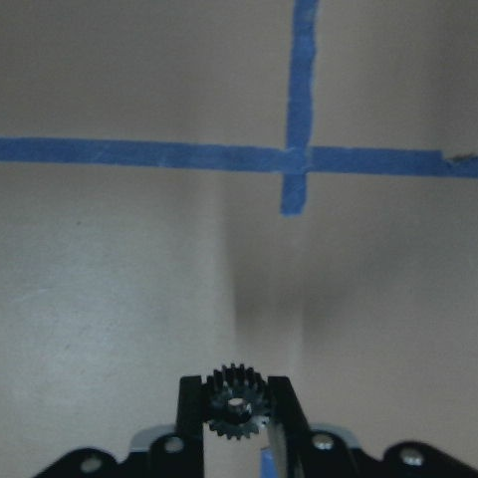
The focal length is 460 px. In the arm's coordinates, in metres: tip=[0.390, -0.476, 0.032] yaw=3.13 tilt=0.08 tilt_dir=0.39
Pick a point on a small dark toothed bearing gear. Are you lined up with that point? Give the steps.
Small dark toothed bearing gear: at (235, 403)
Going straight down, the gripper lands at: (235, 408)
Gap right in the image ~ 0.000 m
Gap up in the image ~ 0.006 m
Image right, in the arm's axes = (cos(yaw), sin(yaw)) = (cos(3.13), sin(3.13)) = (-1.000, 0.012)
Image up, in the arm's axes = (-sin(yaw), cos(yaw)) = (-0.012, -1.000)
Move = gap right * image right + gap up * image up = 0.000 * (-1.000, 0.012) + 0.006 * (-0.012, -1.000) = (0.000, -0.006) m
New position = tip + move = (0.390, -0.476) + (0.000, -0.006) = (0.390, -0.482) m
Length of the move = sqrt(0.000**2 + (-0.006)**2) = 0.006 m
Lined up (within 0.02 m)? 0.006 < 0.02, so yes
